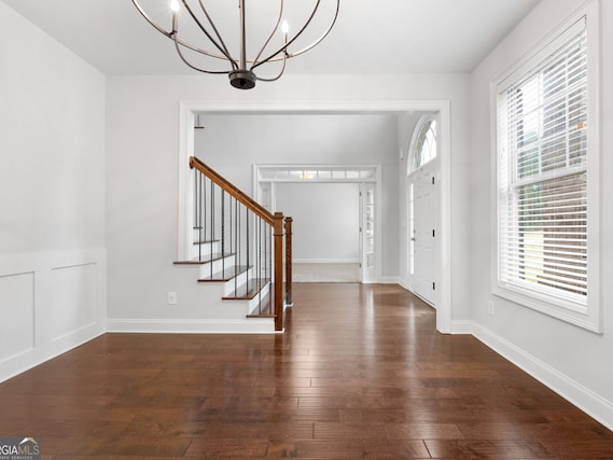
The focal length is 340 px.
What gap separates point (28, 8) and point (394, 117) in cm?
534

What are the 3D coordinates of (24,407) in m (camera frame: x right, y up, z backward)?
(-1.61, -1.01, -2.00)

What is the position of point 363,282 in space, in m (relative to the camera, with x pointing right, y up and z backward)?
(1.08, -0.99, -6.36)

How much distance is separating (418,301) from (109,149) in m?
4.20

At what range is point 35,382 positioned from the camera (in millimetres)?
2338

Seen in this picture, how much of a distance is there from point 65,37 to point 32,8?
0.37 meters

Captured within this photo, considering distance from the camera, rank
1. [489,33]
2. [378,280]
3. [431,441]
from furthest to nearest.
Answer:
[378,280]
[489,33]
[431,441]

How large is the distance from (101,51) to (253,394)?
3089mm

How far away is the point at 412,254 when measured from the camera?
5.55 metres

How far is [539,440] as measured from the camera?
63.5 inches

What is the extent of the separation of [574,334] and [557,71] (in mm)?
1652

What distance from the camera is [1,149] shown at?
7.76ft

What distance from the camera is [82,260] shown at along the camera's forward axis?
316cm

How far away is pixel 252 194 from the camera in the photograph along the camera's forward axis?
628 cm

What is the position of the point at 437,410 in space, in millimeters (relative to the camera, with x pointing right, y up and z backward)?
(733, -1006, -1877)

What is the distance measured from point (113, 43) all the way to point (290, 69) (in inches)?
59.1

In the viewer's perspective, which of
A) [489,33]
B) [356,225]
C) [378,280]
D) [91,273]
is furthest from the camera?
[356,225]

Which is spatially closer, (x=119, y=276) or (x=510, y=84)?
(x=510, y=84)

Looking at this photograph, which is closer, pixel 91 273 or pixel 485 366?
pixel 485 366

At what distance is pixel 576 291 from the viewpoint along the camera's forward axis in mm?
1993

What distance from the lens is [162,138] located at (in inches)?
137

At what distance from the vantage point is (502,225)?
2.80m

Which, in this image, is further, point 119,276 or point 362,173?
point 362,173
